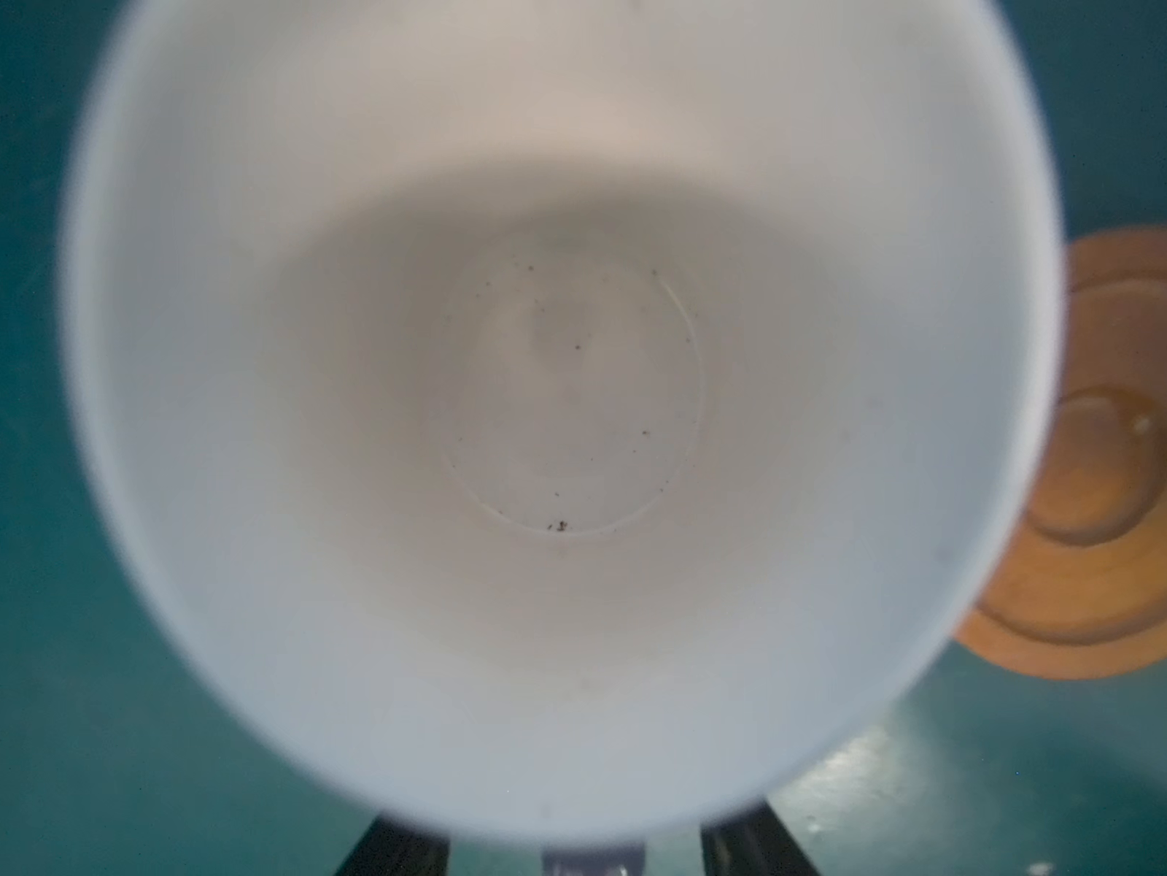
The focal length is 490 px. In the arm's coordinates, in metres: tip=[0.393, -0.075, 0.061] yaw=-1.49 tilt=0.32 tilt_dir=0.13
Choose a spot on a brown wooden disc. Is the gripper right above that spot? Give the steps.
Brown wooden disc: pixel (1142, 552)
Going straight down, the gripper lands at: (569, 640)
Offset right in the picture: about 0.153 m
Offset up in the picture: about 0.029 m
Picture right, in the arm's axes = (cos(yaw), sin(yaw)) = (cos(-1.49), sin(-1.49)) = (0.081, -0.997)
Picture up, in the arm's axes = (-sin(yaw), cos(yaw)) = (0.997, 0.081)
Move = offset right * picture right + offset up * picture up = 0.153 * (0.081, -0.997) + 0.029 * (0.997, 0.081) = (0.041, -0.150) m
Target = tip + move = (0.393, -0.075) + (0.041, -0.150) = (0.434, -0.225) m
Length of the move = sqrt(0.041^2 + (-0.150)^2) = 0.156 m
Lined up (within 0.02 m)? 0.156 >= 0.02, so no
